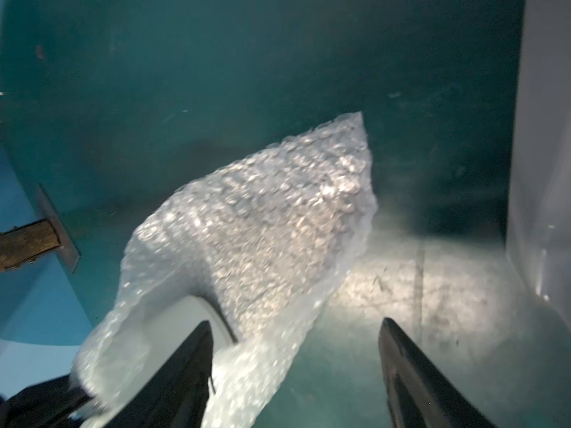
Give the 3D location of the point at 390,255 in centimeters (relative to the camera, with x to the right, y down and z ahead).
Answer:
(5.5, 2.0, 12.4)

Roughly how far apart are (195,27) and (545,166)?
18.3 centimetres

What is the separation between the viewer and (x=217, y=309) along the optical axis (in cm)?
19.4

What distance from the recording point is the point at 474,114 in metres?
0.088

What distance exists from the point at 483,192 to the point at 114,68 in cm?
27.4

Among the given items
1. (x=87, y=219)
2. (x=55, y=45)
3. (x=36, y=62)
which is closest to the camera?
(x=55, y=45)

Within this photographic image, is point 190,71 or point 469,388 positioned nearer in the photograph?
point 469,388

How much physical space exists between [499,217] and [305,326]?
128 mm

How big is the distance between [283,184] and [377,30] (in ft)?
0.264

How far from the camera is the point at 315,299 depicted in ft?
0.509

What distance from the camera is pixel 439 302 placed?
0.388 ft

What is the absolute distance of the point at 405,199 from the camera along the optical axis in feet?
0.365

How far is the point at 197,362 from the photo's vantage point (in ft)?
0.288

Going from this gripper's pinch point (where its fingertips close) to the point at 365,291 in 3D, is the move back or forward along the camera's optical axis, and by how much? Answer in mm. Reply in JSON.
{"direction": "forward", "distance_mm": 42}

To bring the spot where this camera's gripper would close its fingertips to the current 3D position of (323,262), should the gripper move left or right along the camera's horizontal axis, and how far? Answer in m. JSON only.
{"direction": "right", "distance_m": 0.021}

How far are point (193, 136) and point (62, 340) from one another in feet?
2.313

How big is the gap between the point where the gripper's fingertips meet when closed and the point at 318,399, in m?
0.137

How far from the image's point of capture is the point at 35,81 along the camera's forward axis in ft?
1.013

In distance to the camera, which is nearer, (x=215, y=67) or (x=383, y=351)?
(x=383, y=351)

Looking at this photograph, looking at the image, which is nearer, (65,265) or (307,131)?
(307,131)

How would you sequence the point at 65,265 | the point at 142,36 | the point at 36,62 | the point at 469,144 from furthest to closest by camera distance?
the point at 65,265, the point at 36,62, the point at 142,36, the point at 469,144

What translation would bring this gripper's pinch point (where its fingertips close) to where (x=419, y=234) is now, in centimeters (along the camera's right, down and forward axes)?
(6.1, -3.9, 1.7)

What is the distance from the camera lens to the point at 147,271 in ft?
0.539

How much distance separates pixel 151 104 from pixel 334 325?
0.679ft

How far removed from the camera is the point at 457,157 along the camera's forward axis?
95 mm

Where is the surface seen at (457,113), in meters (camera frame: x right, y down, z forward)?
(0.067, -0.036, 0.091)

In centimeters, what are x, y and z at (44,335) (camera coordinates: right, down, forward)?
(-55.7, 26.1, 56.9)
